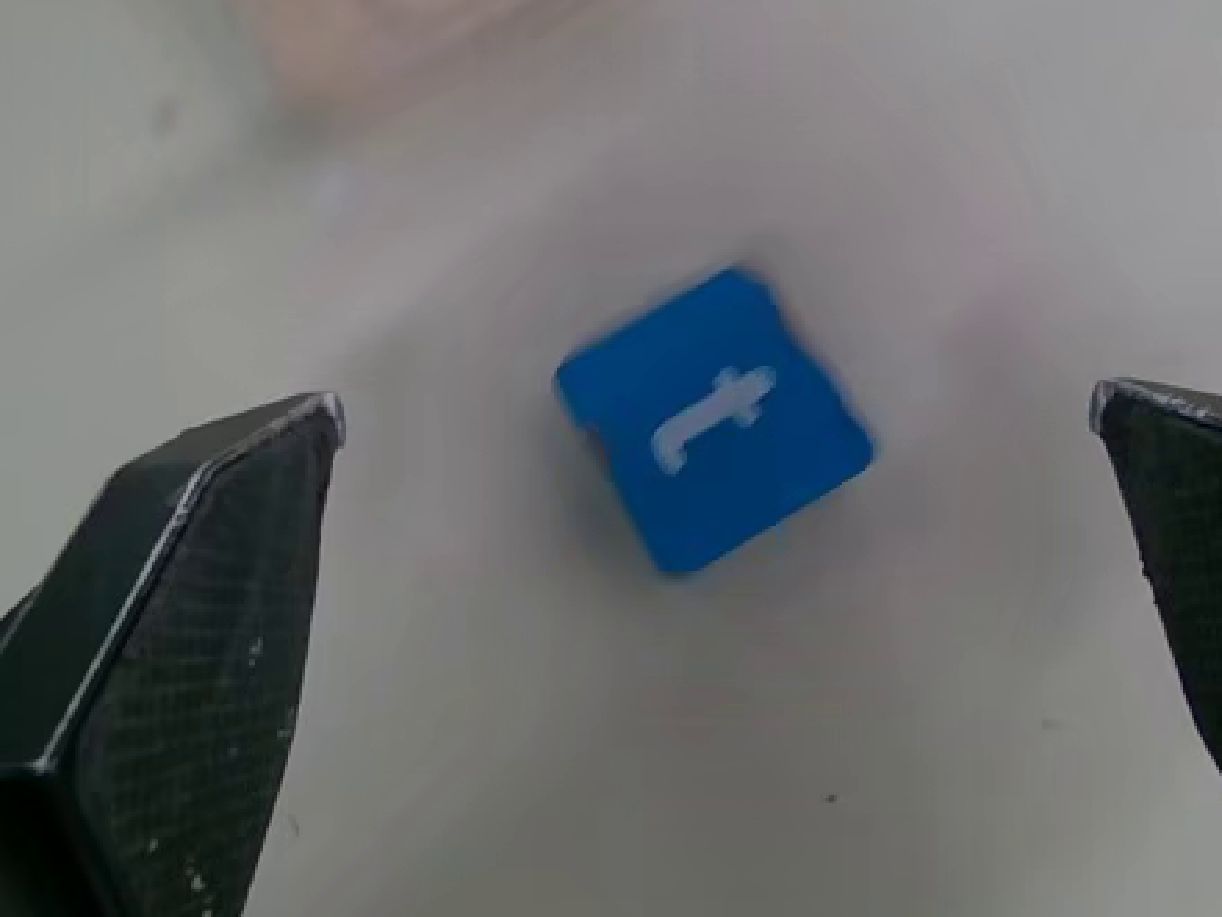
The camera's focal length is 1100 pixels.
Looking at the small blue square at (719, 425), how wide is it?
2.7cm
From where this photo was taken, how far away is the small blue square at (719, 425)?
12.9cm
